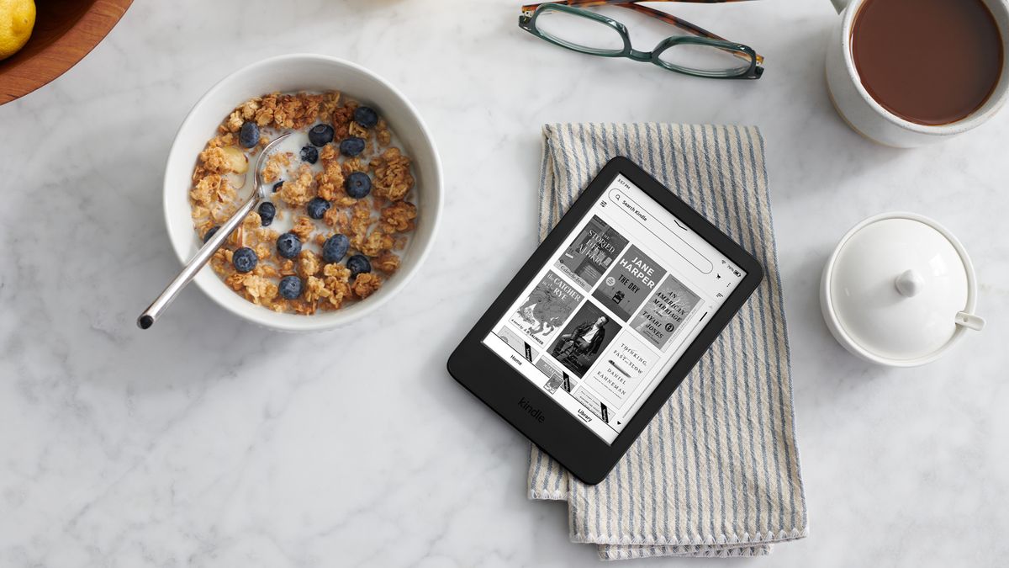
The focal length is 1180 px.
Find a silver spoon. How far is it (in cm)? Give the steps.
Location: (208, 246)
Edges: (142, 328), (289, 132)
Apparent span = √((289 − 142)² + (328 − 132)²) = 245 px
Real span ≈ 12.6 cm
Depth = focal length × real span ÷ apparent span = 1180 × 12.6 ÷ 245 = 60.7 cm
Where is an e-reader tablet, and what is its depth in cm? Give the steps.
Location: (605, 318)
Edges: (518, 427), (693, 209)
Apparent span = √((693 − 518)² + (427 − 209)²) = 280 px
Real span ≈ 16.0 cm
Depth = focal length × real span ÷ apparent span = 1180 × 16.0 ÷ 280 = 67.4 cm
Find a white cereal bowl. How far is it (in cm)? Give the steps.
Location: (294, 82)
Edges: (166, 191), (435, 155)
Apparent span = √((435 − 166)² + (191 − 155)²) = 271 px
Real span ≈ 14.8 cm
Depth = focal length × real span ÷ apparent span = 1180 × 14.8 ÷ 271 = 64.4 cm
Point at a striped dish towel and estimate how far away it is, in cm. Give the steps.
Location: (720, 400)
Edges: (674, 124), (705, 554)
Apparent span = √((705 − 674)² + (554 − 124)²) = 431 px
Real span ≈ 24.9 cm
Depth = focal length × real span ÷ apparent span = 1180 × 24.9 ÷ 431 = 68.2 cm
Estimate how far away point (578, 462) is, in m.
0.67
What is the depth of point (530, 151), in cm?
69.8
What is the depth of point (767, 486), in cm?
67.4
